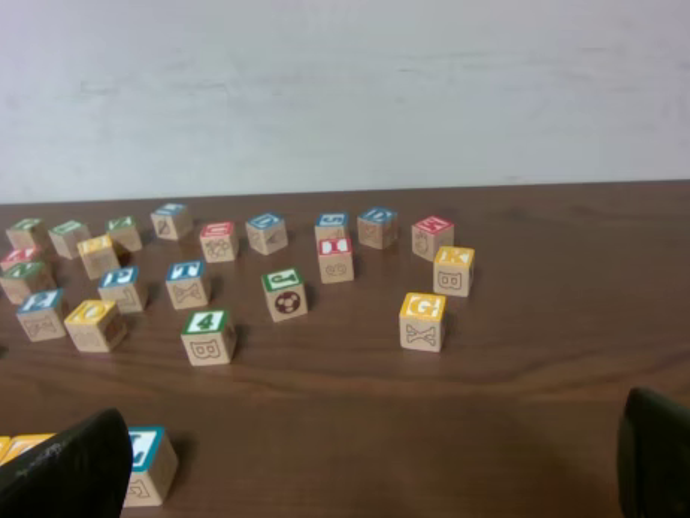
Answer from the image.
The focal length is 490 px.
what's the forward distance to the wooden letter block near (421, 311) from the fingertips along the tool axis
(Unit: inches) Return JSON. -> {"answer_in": 9.1}
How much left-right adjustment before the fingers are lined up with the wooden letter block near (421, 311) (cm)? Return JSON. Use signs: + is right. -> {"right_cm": 4.1}
